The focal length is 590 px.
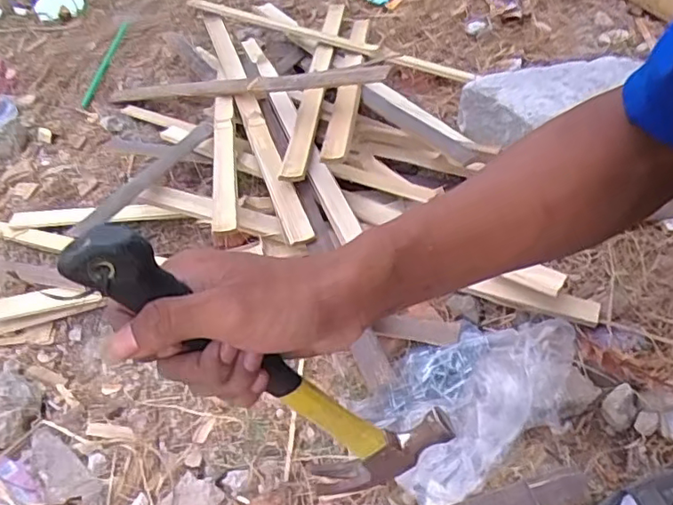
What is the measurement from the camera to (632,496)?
43.4 cm

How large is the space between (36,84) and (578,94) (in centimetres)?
89.5

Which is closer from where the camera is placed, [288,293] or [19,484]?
[288,293]

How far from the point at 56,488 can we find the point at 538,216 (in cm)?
46.3

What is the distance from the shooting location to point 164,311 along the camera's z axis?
0.851ft

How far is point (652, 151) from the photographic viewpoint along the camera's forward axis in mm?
343

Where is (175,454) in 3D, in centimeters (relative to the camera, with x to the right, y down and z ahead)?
(-14.1, 17.7, 51.4)

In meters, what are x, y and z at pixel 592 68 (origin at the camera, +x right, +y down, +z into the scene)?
(0.311, -0.224, 0.708)

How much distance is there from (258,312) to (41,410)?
0.403m

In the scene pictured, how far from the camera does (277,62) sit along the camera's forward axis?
91.2cm

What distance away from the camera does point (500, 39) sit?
3.199ft

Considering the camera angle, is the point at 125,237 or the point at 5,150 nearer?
the point at 125,237

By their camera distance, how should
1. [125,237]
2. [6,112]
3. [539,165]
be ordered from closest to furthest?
[125,237], [539,165], [6,112]

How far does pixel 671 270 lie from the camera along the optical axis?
0.615 metres

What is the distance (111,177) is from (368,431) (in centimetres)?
58.9

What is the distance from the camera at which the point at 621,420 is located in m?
0.501

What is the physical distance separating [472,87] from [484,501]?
1.565ft

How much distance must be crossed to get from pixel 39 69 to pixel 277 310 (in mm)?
1015

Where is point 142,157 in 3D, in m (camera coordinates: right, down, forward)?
(-0.266, -0.130, 0.806)

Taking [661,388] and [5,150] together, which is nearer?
[661,388]

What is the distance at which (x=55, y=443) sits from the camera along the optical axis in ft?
1.769

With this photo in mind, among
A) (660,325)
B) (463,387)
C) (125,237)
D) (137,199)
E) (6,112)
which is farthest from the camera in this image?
(6,112)

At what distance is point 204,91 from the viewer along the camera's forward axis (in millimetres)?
826
